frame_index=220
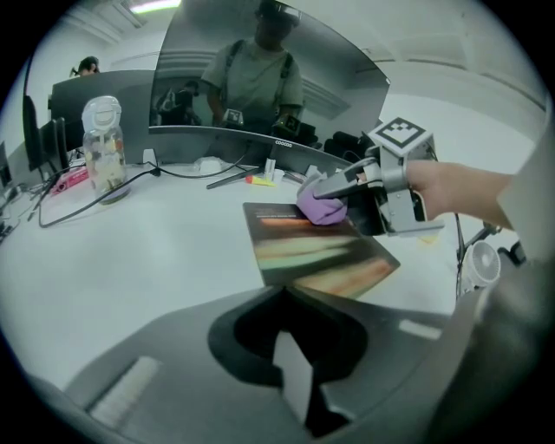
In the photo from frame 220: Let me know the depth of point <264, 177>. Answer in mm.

355 millimetres

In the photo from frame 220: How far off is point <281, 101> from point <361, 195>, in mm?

265 millimetres

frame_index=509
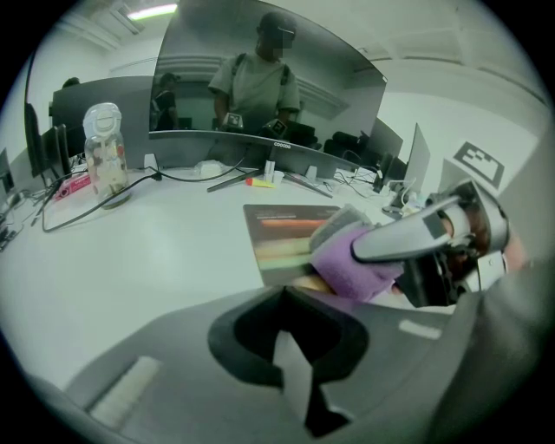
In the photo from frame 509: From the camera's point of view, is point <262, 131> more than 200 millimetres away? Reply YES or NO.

YES

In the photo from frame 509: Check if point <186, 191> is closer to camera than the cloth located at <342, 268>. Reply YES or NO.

NO

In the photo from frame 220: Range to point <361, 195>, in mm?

193 millimetres

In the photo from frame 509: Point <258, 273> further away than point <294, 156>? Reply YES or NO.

NO

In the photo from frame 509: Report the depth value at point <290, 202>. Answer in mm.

281 millimetres

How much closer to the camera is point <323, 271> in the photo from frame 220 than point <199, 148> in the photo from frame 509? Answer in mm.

175 millimetres

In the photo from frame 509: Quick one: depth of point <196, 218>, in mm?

177 millimetres

